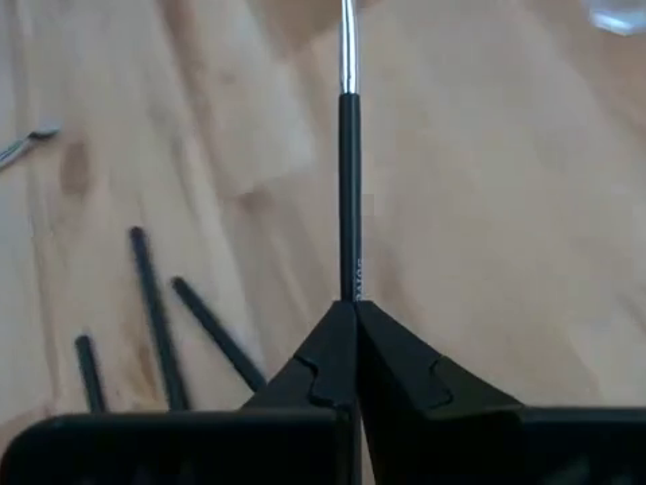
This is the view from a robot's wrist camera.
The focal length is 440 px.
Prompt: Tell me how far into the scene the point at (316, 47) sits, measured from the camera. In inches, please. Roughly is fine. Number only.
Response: 7

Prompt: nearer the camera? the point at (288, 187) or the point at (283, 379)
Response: point at (283, 379)

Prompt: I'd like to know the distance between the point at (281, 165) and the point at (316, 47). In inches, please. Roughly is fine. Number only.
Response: 2

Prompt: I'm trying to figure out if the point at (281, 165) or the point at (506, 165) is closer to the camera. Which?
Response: point at (506, 165)

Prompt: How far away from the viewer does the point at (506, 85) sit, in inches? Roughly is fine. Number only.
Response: 6

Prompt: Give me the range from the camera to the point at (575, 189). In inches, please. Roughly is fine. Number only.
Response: 5

